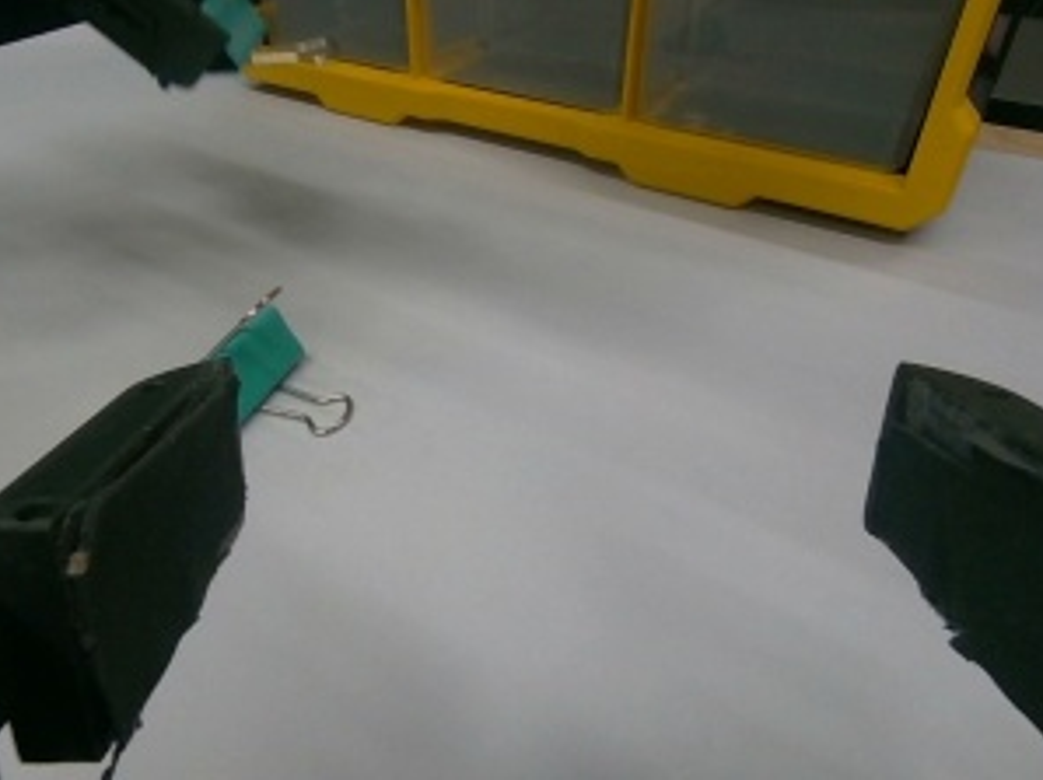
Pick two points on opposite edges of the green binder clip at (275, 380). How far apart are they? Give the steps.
Physical size ≈ 4.1 cm
Opposite edges: (238, 324), (310, 432)
Size in the image = sqrt((310 - 238)^2 + (432 - 324)^2) = 130 px
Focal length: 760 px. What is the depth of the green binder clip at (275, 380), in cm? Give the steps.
Distance = focal length * physical size / size in the image = 760 * 4.1 / 130 = 24.0 cm
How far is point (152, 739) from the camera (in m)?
0.160
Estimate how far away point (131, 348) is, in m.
0.267
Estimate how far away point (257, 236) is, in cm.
32.6
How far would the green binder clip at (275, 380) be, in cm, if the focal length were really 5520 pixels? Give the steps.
Distance = focal length * physical size / size in the image = 5520 * 4.1 / 130 = 174.1 cm
